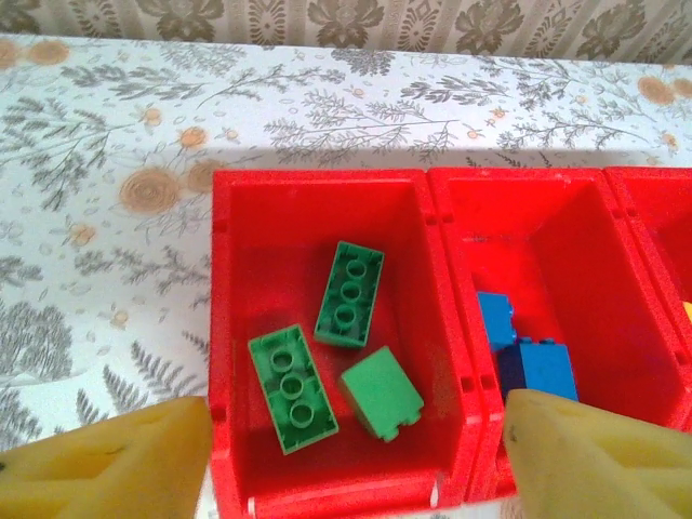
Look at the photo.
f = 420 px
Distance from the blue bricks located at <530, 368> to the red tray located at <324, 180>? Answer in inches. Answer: 6.5 in
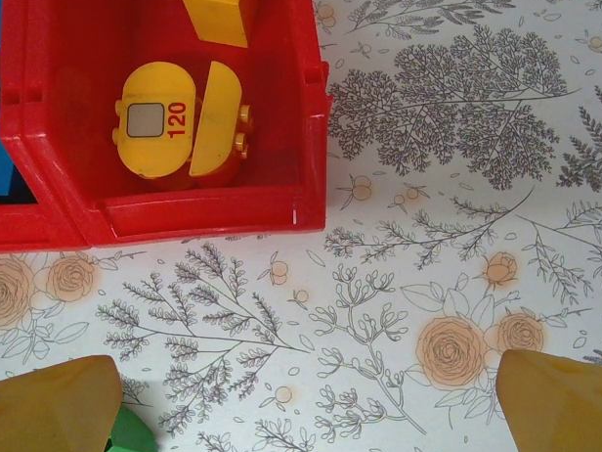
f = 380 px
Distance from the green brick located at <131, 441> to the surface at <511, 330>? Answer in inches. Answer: 8.4 in
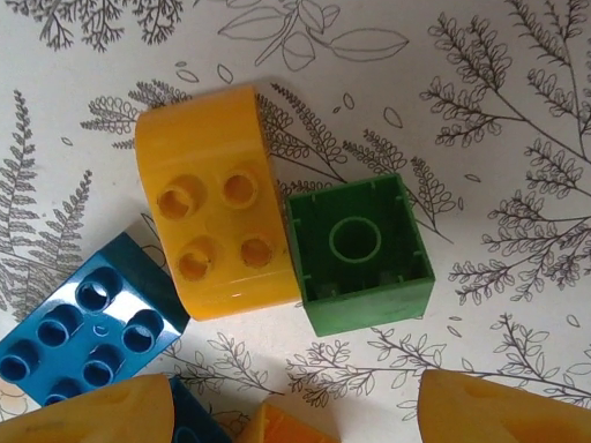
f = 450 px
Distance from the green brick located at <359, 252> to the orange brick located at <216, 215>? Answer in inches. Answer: 1.5 in
